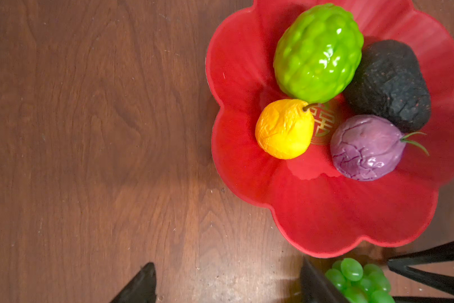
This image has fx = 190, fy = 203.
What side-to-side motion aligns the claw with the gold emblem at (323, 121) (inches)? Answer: 4.3 inches right.
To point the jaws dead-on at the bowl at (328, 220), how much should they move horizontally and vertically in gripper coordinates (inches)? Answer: 3.6 inches right, 1.4 inches down.
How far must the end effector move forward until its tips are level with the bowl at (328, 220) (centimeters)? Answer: Approximately 6.8 centimeters.
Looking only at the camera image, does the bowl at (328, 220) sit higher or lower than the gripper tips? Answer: Higher.
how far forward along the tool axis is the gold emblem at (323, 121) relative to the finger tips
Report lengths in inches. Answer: Approximately 5.7 inches.
